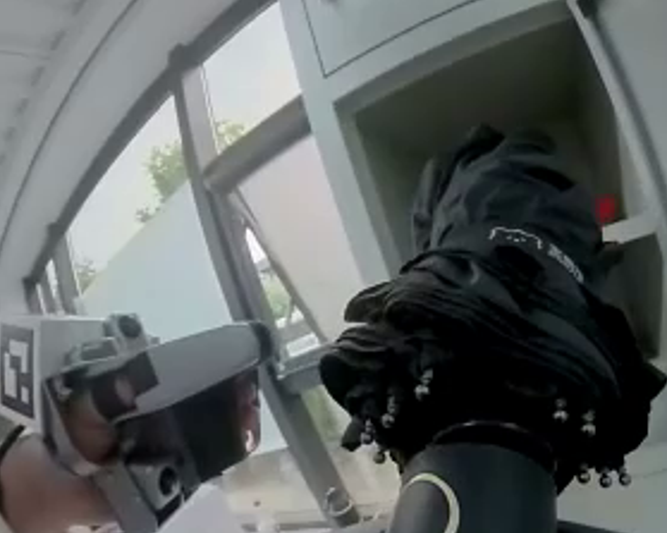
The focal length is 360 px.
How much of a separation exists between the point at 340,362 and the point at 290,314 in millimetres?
1373

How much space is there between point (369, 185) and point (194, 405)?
259mm

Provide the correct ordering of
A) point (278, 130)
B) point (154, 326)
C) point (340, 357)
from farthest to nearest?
point (154, 326) > point (278, 130) > point (340, 357)

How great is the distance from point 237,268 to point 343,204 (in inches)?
46.60

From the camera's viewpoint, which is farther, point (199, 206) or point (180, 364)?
point (199, 206)

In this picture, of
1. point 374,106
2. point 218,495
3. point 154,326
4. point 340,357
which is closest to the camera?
point 340,357

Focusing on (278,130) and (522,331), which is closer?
(522,331)

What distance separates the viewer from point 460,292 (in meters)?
0.10

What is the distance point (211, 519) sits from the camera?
1.08 metres

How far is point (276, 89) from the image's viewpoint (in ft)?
4.87

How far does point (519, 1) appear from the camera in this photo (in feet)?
0.91

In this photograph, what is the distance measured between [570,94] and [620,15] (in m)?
0.32

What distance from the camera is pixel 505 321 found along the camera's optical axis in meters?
0.09

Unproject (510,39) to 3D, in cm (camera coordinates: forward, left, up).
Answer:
(30.9, -15.1, 23.4)

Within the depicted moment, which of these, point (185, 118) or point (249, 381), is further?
point (185, 118)

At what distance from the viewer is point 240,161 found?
4.801 ft

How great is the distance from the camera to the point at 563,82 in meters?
0.44

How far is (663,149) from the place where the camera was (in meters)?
0.20

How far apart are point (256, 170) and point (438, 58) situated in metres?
1.26

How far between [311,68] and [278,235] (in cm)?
110.4

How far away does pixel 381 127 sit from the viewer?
1.436 ft

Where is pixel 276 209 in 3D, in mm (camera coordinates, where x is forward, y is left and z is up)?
(1483, 221, 218)

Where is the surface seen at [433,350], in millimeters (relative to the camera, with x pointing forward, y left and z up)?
(92, -26, -22)
